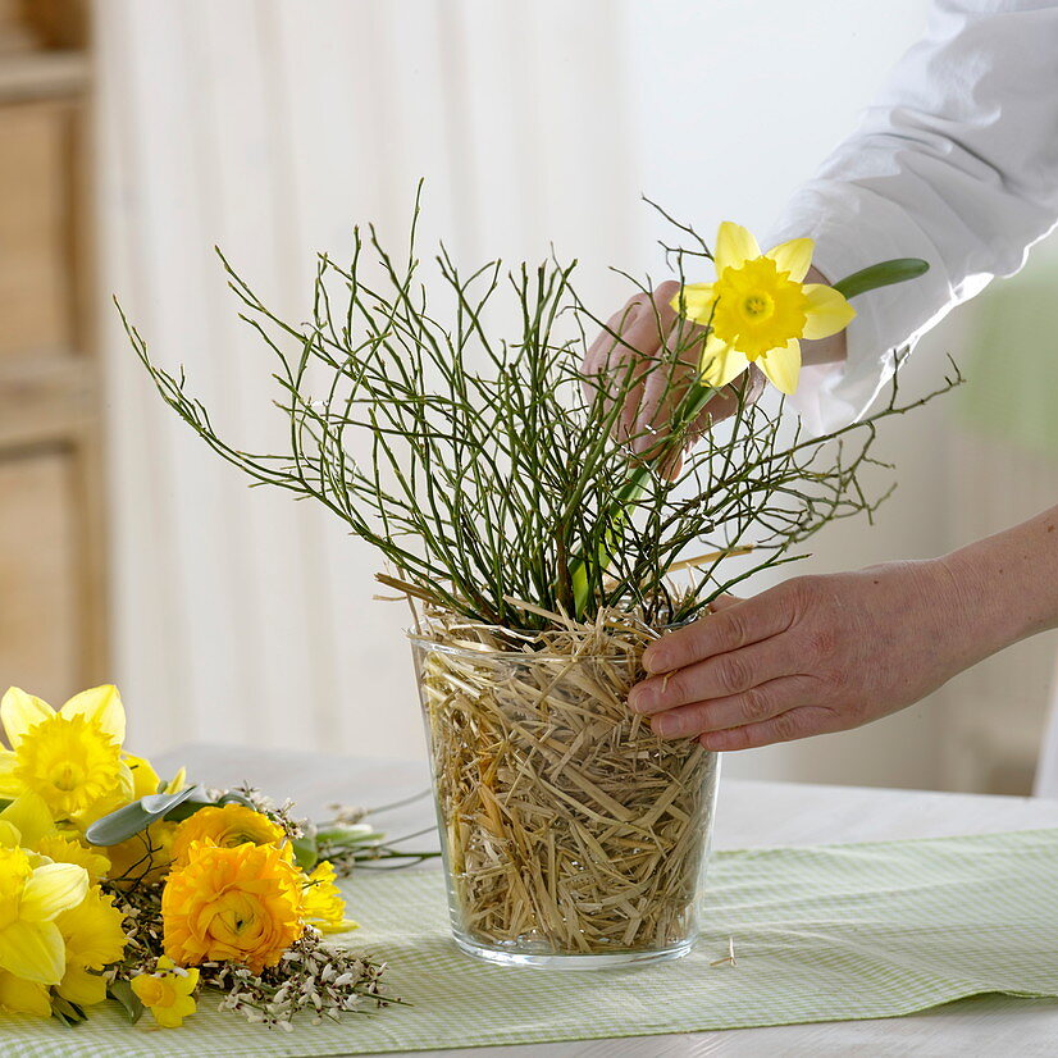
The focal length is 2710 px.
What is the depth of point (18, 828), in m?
1.481
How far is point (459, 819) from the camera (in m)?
1.498
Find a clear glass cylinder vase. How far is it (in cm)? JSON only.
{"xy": [561, 808], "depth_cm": 145.2}
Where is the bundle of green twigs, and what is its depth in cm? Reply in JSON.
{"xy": [524, 448], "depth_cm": 144.5}
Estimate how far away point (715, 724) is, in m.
1.468
